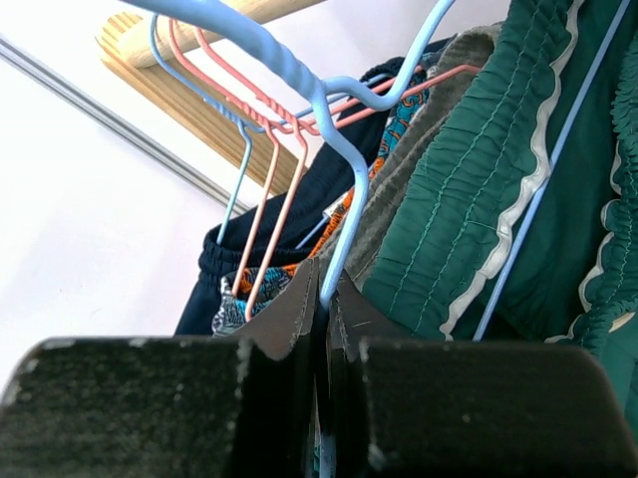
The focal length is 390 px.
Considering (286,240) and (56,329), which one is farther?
(56,329)

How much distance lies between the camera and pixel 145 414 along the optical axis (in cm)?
3.6

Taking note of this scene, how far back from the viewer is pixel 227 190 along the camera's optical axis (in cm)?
102.3

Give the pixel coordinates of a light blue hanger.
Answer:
(264, 45)

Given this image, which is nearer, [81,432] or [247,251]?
[81,432]

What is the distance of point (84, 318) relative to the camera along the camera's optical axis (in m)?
0.770

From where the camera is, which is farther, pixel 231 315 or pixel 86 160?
pixel 86 160

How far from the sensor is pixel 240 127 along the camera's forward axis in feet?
1.198

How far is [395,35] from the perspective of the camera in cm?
56.4

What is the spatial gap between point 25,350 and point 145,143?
0.471 meters

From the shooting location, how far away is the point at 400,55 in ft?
1.925

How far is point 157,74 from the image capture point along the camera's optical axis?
0.314 meters

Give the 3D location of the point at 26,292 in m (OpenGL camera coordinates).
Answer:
(-0.538, -0.099, -0.699)

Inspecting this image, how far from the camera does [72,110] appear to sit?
0.804 meters

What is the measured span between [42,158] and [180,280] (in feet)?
1.259

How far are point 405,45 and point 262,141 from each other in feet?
1.055

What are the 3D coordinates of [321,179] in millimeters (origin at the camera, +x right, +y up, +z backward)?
(-1, 59, -391)

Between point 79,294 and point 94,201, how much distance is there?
19.5 cm
